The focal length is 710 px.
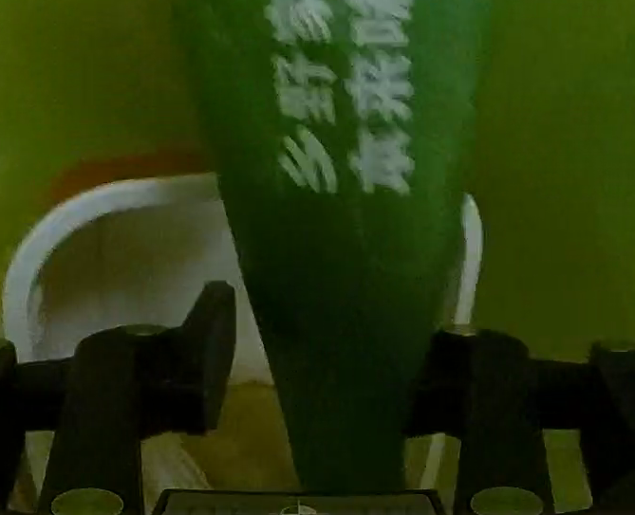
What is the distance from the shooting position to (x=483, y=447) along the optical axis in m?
0.08

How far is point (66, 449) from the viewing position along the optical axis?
78mm

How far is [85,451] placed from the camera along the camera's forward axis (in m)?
0.08

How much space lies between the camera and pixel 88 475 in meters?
0.07

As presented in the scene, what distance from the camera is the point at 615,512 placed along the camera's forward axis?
62mm

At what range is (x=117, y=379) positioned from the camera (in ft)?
0.31
